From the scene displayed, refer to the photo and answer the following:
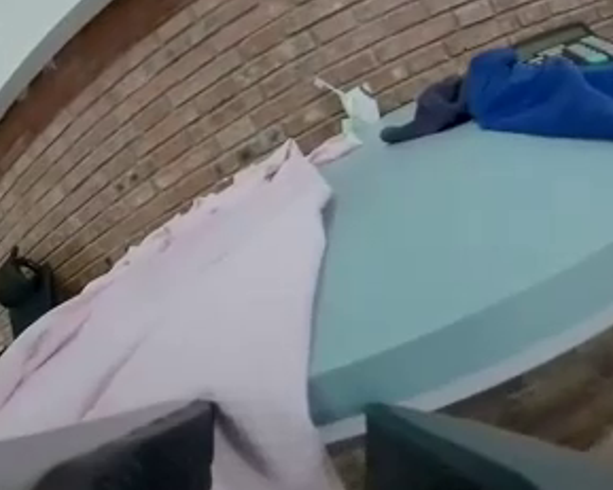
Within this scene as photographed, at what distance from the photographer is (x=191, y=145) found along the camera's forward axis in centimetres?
85.2

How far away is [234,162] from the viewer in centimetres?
86.6

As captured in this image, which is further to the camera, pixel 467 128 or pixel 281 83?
pixel 281 83

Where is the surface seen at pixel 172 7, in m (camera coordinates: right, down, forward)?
(-0.359, -0.656, 0.715)

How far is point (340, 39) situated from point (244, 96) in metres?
0.29

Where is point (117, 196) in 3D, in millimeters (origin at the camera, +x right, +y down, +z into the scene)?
(-598, -157, 912)

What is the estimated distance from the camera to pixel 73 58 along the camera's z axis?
0.76m

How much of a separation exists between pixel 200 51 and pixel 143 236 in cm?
58.7

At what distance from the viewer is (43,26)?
0.60 meters

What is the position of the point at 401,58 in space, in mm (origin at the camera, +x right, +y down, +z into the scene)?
(253, -486, 752)

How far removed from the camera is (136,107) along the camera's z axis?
815 millimetres

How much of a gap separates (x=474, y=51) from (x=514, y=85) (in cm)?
74.0

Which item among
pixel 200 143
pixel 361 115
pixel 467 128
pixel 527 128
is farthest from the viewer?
pixel 200 143

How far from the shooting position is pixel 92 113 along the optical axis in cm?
82.1

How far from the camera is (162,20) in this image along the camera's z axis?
728 mm

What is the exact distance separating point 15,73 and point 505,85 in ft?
3.79

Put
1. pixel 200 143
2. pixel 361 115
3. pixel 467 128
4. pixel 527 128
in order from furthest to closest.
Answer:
pixel 200 143, pixel 361 115, pixel 467 128, pixel 527 128

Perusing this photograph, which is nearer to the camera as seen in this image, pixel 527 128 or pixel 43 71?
pixel 527 128

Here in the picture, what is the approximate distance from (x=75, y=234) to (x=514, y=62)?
1.24 meters

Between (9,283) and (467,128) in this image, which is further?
(9,283)

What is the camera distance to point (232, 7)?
71.8 cm

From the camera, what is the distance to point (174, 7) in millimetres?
715

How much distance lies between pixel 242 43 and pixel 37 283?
0.99 metres
